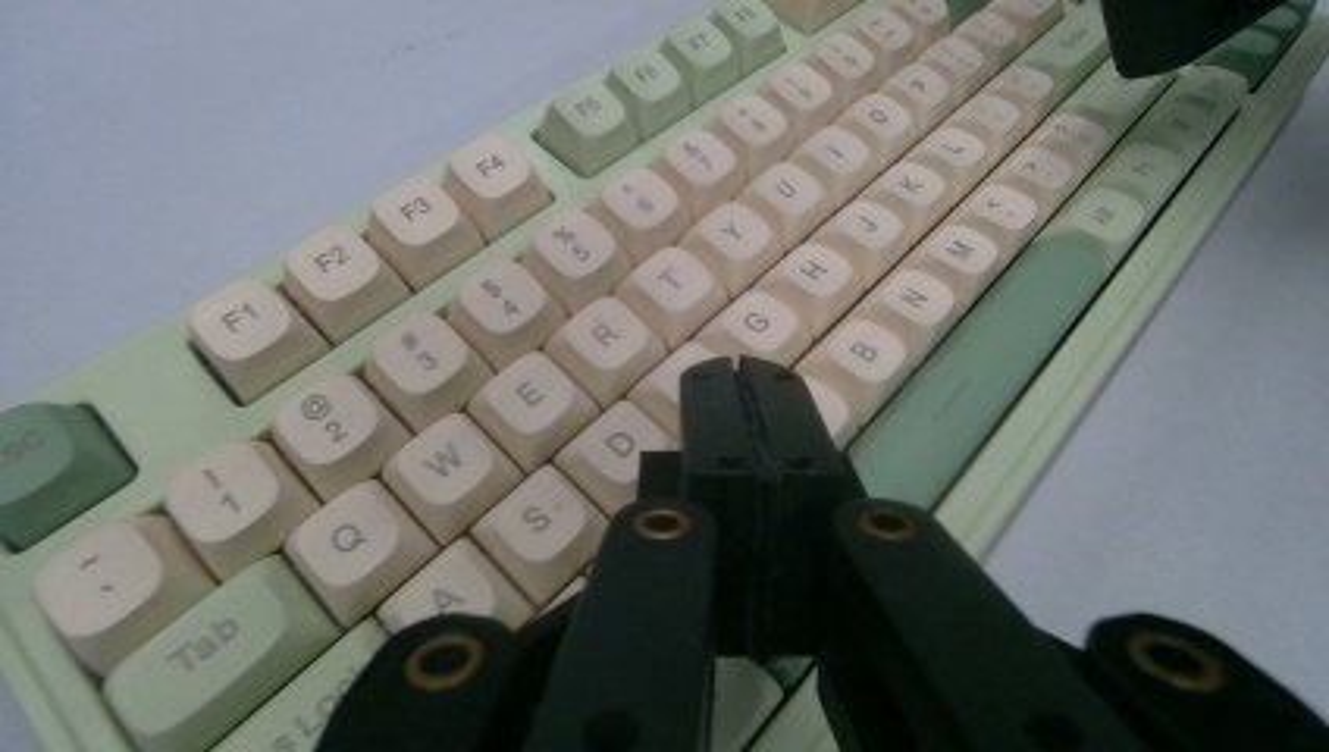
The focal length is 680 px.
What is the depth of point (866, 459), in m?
0.123
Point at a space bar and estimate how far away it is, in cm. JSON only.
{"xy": [988, 361], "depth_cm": 13.5}
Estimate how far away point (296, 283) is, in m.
0.127
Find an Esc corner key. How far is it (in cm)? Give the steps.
Location: (48, 471)
Endpoints: (68, 405), (68, 521)
Apparent size = 521 - 405 = 116 px
True size ~ 1.9 cm
Distance = focal length * true size / apparent size = 680 * 1.9 / 116 = 11.1 cm
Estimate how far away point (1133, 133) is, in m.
0.182
